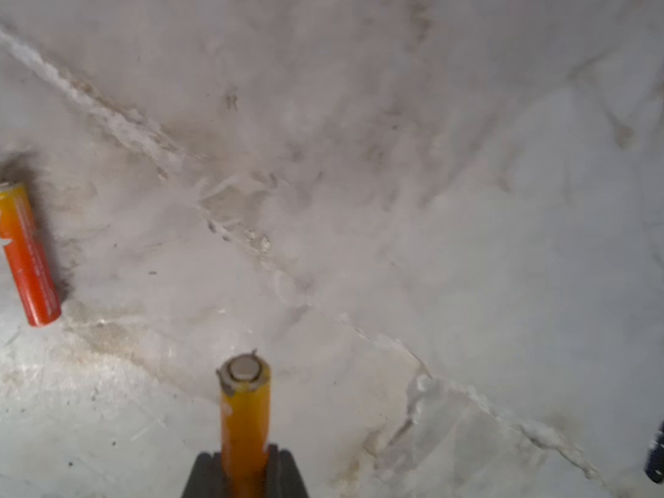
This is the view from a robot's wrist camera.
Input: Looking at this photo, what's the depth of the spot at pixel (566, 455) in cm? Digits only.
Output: 24.1
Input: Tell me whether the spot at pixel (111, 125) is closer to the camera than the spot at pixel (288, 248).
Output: Yes.
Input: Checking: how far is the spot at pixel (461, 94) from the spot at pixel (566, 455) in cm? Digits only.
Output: 18.8
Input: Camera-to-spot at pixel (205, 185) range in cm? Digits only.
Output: 12.8
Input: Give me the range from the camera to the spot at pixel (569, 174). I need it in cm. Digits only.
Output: 17.9
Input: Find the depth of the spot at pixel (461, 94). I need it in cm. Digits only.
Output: 15.1
